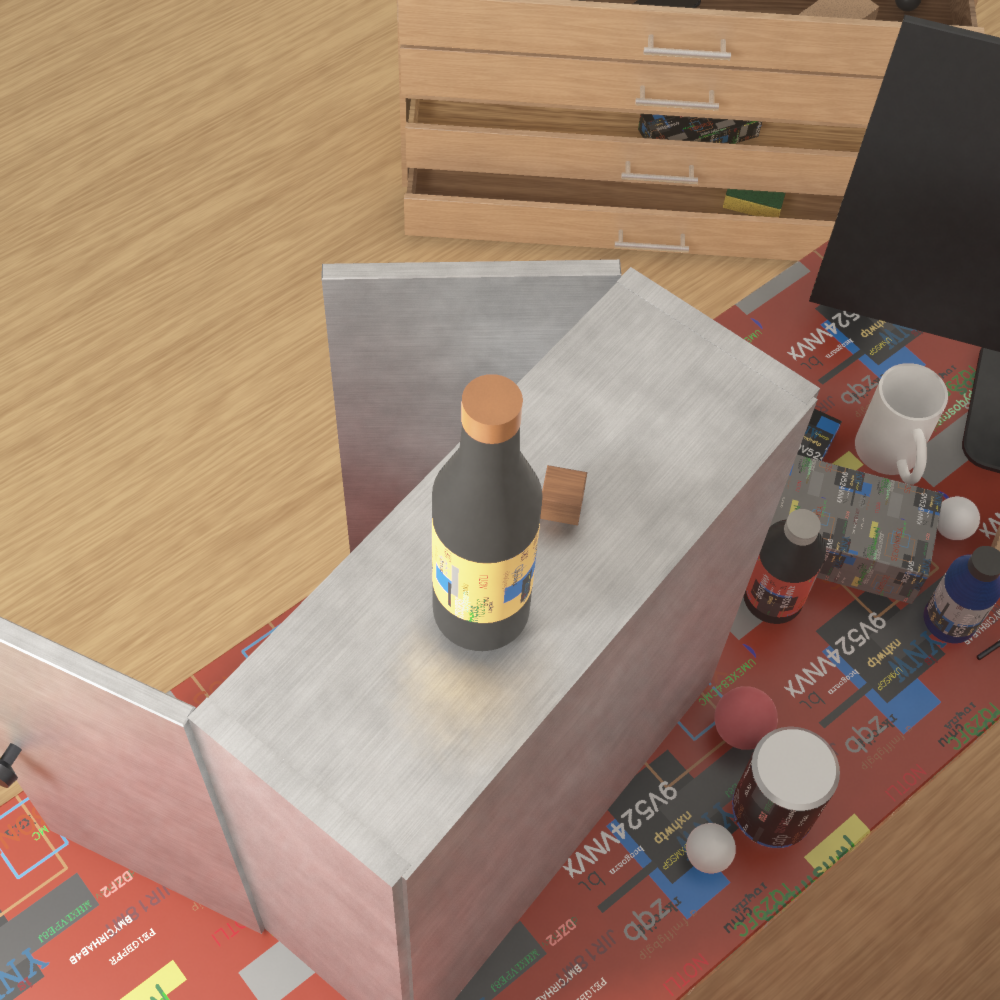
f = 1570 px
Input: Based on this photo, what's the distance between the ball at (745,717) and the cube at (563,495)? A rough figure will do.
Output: 0.5 m
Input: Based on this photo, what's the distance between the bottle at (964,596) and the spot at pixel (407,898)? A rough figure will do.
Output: 0.7 m
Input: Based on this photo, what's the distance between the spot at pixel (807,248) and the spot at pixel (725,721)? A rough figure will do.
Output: 1.4 m
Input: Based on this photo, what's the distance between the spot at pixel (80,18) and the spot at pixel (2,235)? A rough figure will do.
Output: 0.5 m
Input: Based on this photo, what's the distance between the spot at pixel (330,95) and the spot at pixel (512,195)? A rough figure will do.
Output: 0.4 m
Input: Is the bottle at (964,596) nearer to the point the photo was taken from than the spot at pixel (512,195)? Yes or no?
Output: yes
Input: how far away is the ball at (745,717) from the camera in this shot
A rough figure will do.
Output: 1.4 m
